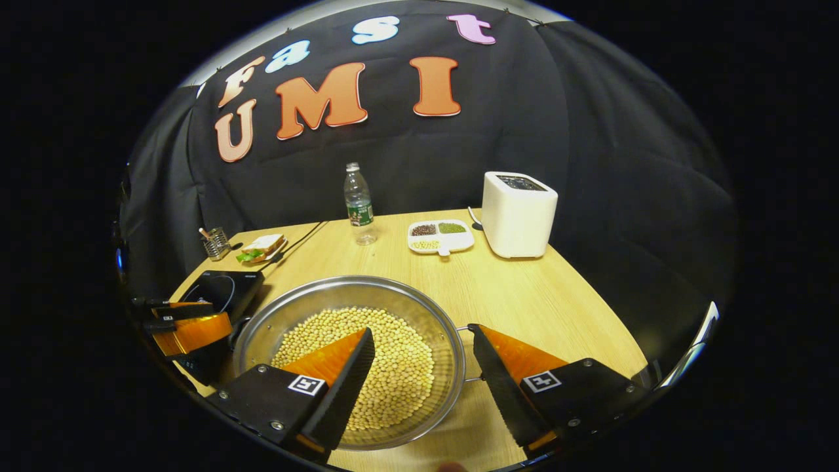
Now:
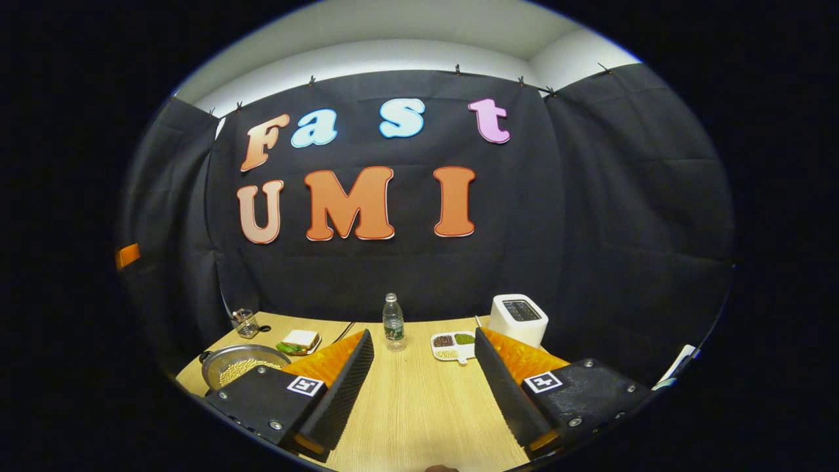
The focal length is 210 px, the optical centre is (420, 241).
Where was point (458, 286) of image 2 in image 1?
[445, 175]
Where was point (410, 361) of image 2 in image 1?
[379, 255]
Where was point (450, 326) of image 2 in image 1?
[435, 216]
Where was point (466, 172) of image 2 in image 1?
[447, 60]
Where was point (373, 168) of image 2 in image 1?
[344, 65]
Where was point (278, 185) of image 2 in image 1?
[251, 103]
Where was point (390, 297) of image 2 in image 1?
[352, 166]
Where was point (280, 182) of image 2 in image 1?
[253, 100]
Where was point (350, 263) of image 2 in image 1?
[322, 154]
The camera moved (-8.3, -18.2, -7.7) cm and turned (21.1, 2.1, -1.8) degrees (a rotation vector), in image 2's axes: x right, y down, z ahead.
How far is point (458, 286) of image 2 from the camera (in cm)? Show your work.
In image 1: (445, 175)
Lens distortion: too large to triangulate
Estimated depth ≈ 77.2 cm
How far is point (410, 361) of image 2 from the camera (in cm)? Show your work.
In image 1: (379, 255)
Lens distortion: too large to triangulate
Estimated depth ≈ 48.9 cm
